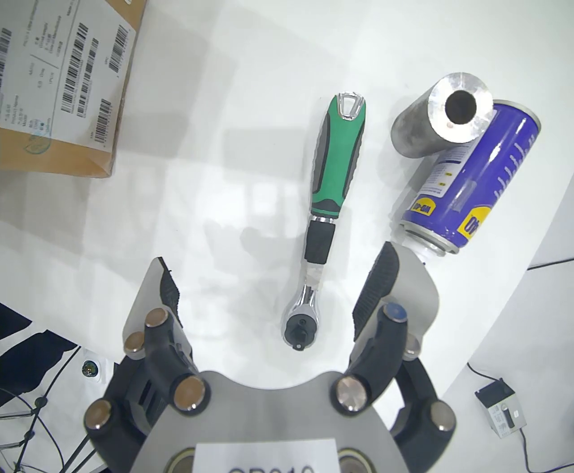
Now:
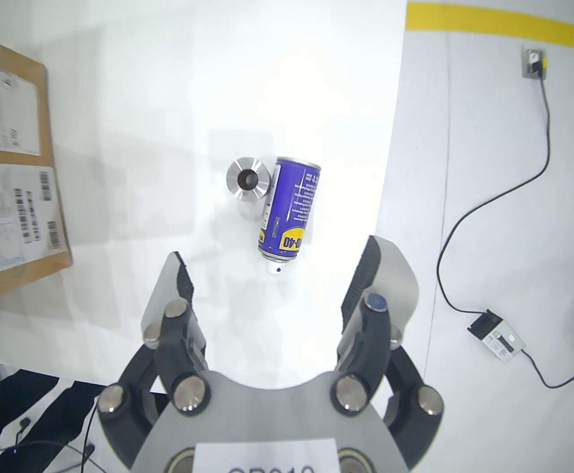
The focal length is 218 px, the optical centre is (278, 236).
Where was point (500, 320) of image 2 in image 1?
[512, 392]
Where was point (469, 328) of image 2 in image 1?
[476, 393]
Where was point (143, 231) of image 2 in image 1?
[230, 156]
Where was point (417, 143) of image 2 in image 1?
hidden
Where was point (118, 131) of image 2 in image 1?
[246, 7]
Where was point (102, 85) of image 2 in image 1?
out of view
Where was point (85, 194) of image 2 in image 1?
[166, 82]
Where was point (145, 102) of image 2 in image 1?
out of view
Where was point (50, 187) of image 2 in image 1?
[124, 55]
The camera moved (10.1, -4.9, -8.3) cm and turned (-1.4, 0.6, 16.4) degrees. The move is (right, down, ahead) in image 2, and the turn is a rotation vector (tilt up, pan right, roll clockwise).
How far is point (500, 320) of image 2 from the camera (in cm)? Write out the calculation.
Match in image 1: (512, 392)
Lens distortion: too large to triangulate
Depth by eye ~ 84.0 cm
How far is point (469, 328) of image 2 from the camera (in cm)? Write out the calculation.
Match in image 1: (476, 393)
Lens distortion: too large to triangulate
Depth by eye ~ 89.9 cm
